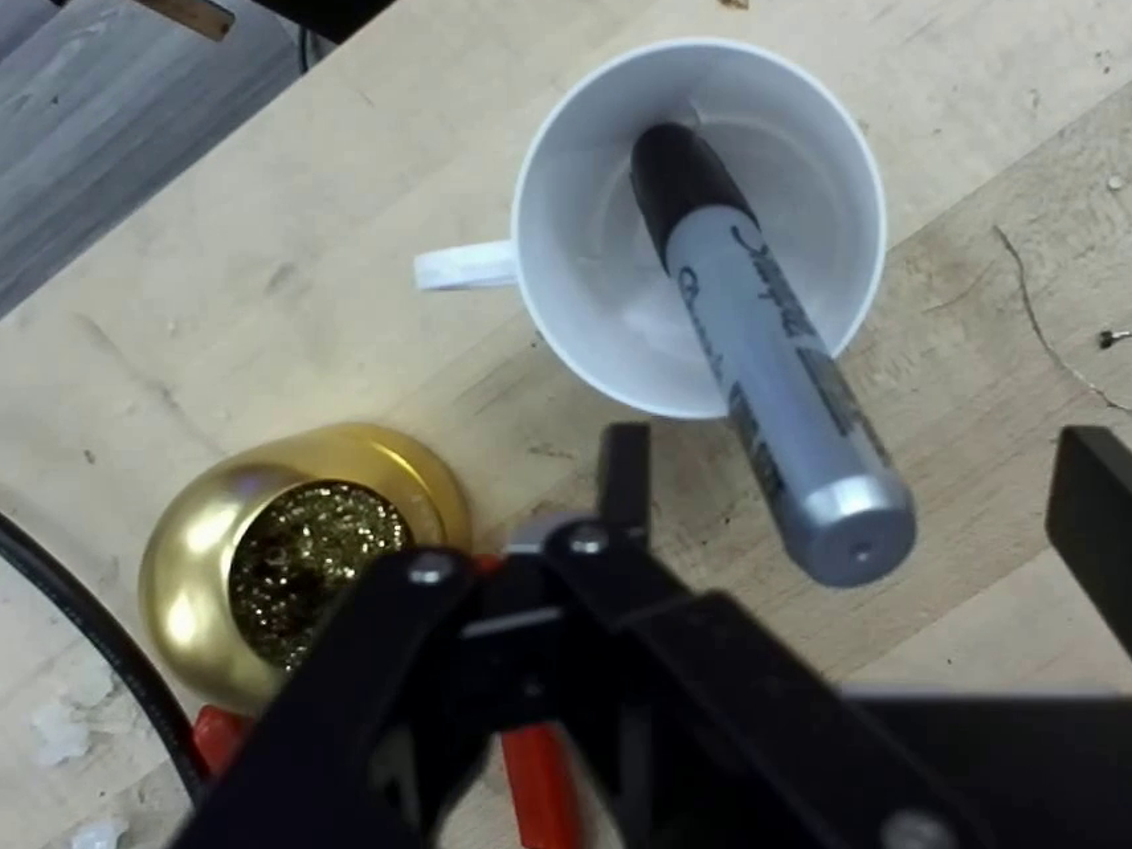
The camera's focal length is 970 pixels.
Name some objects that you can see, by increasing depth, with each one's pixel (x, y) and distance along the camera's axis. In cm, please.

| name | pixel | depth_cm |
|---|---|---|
| gray marker pen | [840, 507] | 13.9 |
| white mug | [580, 256] | 22.4 |

